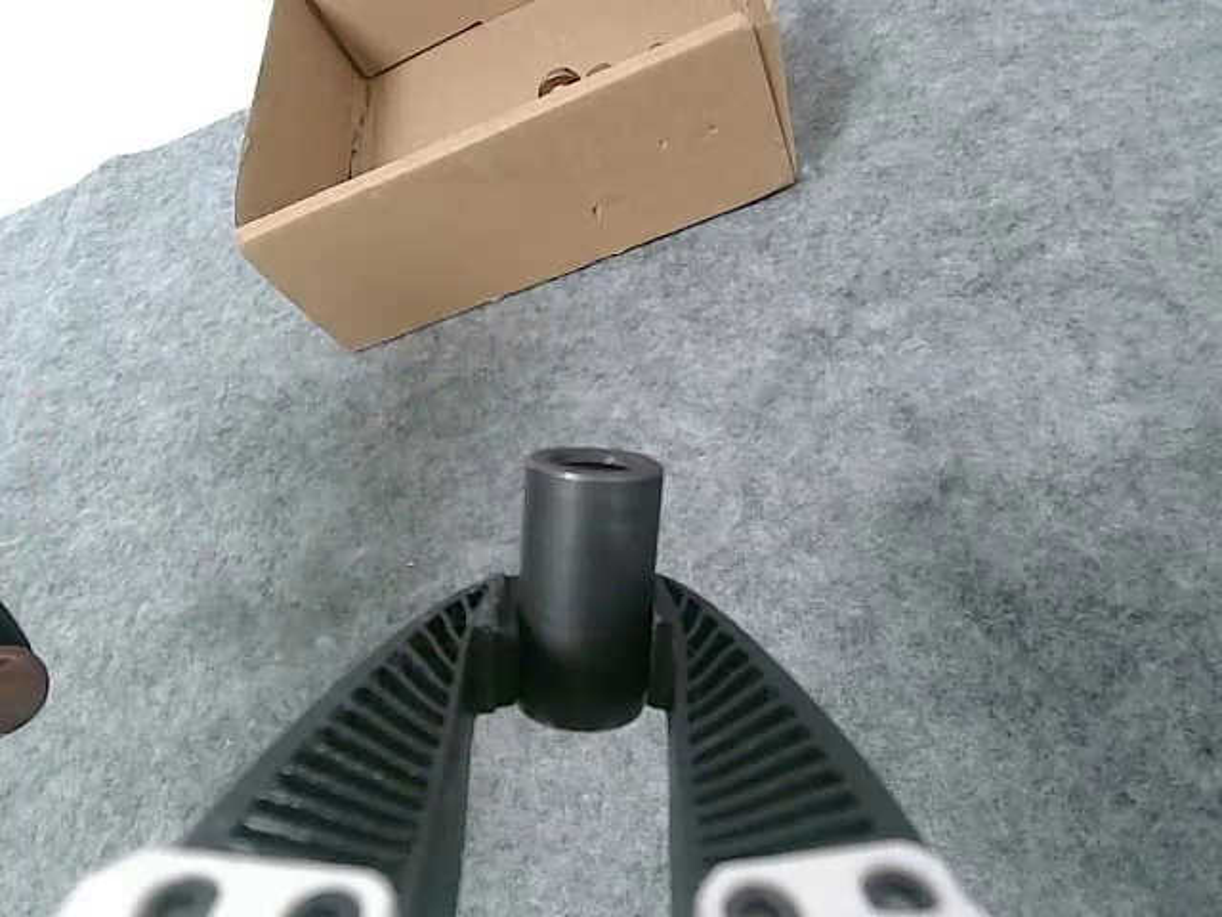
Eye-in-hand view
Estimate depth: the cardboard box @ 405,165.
It's about 27.5 cm away.

